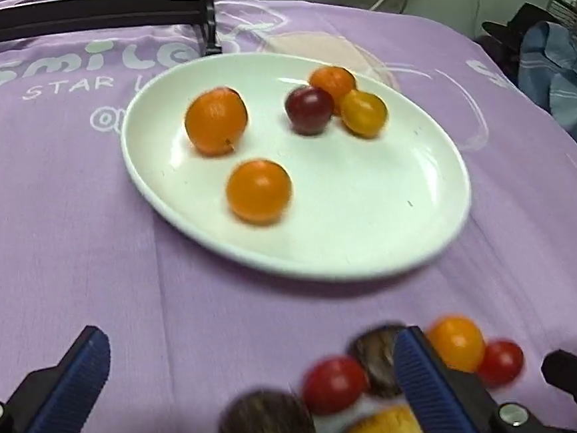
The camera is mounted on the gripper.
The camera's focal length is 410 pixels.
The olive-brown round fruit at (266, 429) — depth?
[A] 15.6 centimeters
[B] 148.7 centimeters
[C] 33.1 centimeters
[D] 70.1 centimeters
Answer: A
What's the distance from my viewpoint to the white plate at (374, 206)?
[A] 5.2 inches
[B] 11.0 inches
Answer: B
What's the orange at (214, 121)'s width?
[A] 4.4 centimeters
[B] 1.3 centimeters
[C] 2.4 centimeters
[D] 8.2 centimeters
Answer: A
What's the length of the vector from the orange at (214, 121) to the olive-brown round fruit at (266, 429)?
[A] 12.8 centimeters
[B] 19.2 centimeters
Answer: B
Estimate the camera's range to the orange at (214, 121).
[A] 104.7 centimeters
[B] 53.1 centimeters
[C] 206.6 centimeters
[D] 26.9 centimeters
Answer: D
